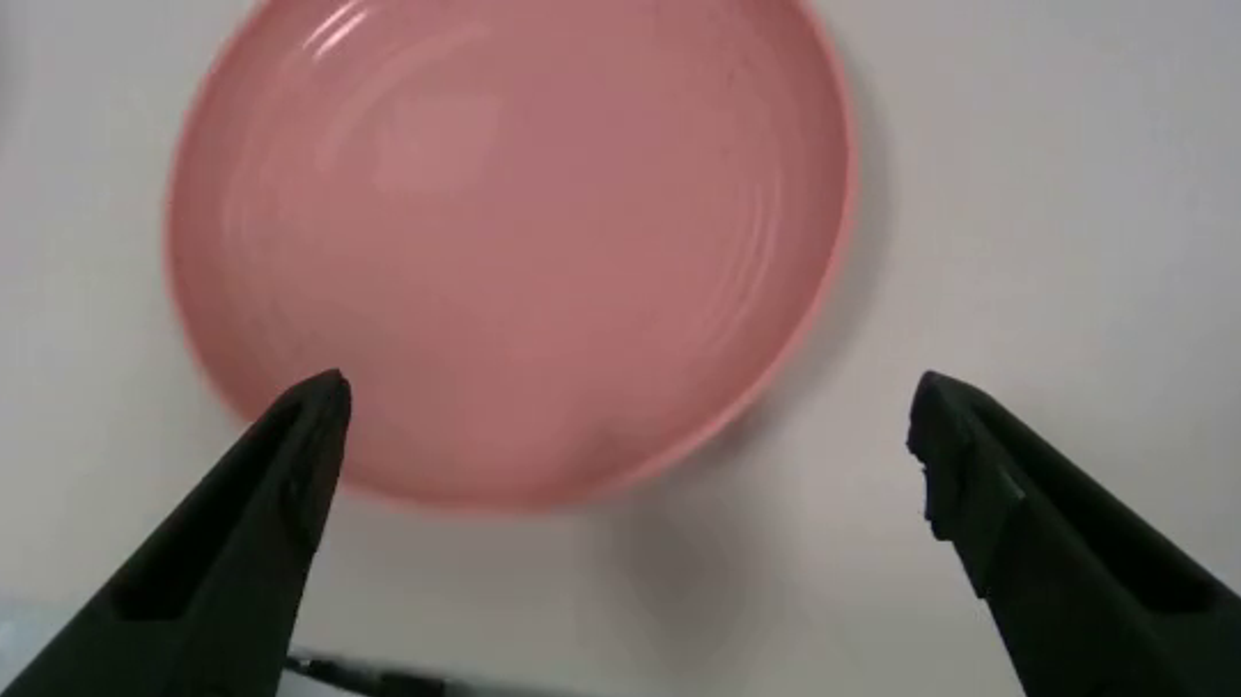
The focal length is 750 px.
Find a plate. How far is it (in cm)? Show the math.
Pixel: (512, 241)
Endpoints: (166, 255), (836, 255)
Size in pixels = 836 - 166 = 670 px
Real size ~ 16.4 cm
Distance from the camera = focal length * real size / size in pixels = 750 * 16.4 / 670 = 18.4 cm
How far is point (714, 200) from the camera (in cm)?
18.5
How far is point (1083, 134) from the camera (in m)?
0.181
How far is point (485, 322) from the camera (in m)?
0.192
